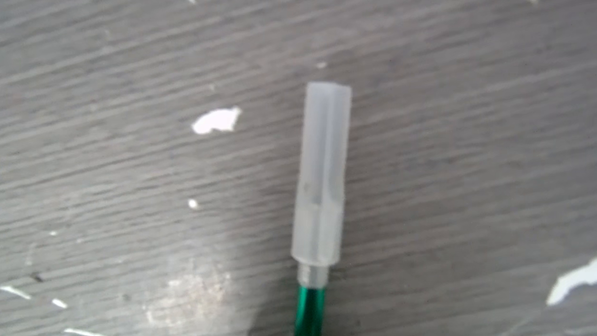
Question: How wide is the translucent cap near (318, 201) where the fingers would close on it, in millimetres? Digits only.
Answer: 12

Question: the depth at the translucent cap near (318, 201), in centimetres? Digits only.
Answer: 8.0

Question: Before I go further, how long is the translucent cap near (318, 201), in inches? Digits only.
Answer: 1.9

